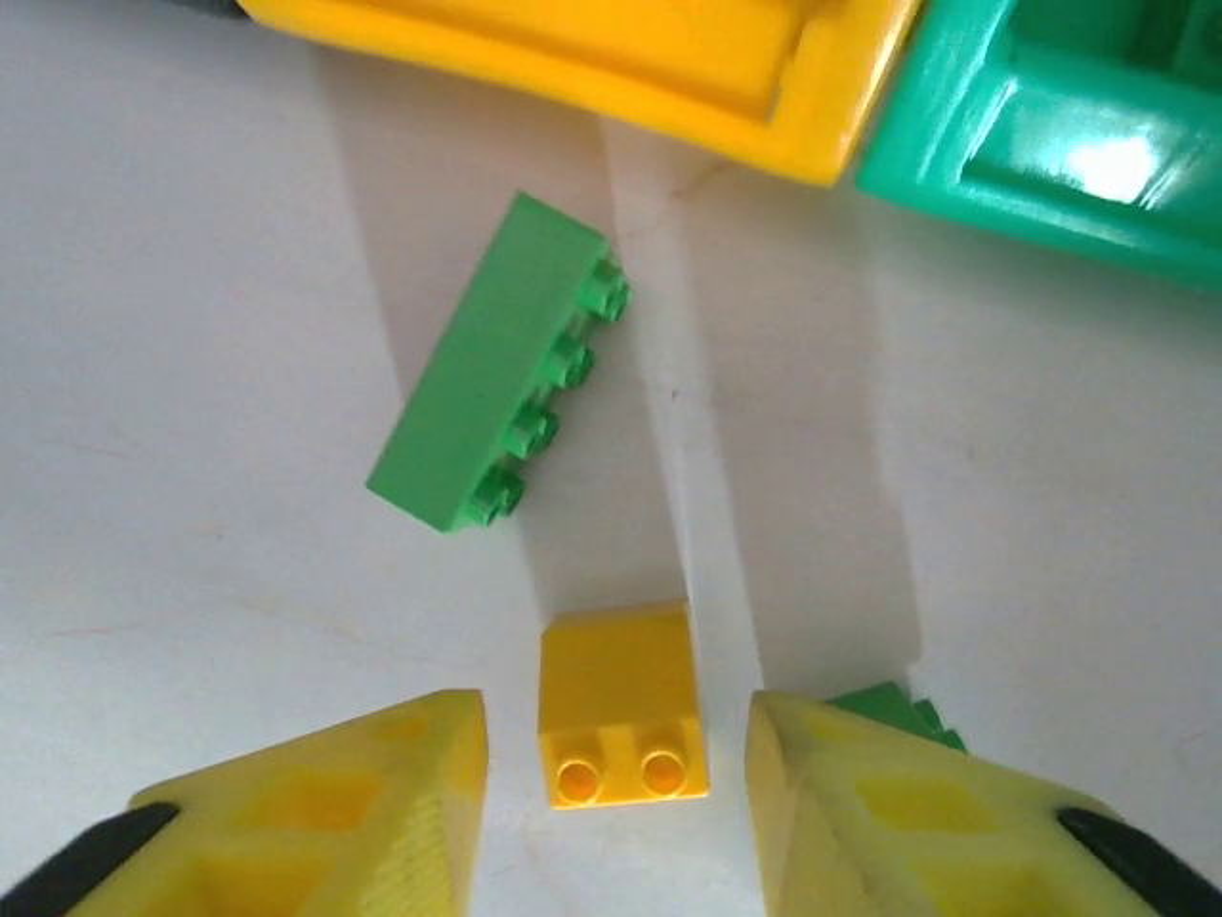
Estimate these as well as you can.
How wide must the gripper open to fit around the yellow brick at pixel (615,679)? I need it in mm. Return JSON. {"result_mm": 31}
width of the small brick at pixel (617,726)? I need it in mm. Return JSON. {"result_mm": 31}
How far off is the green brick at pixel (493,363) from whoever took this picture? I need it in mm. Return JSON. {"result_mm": 141}
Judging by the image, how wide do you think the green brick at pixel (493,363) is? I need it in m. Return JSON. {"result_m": 0.025}
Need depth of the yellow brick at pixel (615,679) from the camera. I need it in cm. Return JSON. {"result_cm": 15.1}
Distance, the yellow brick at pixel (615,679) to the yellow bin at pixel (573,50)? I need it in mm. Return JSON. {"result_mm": 118}
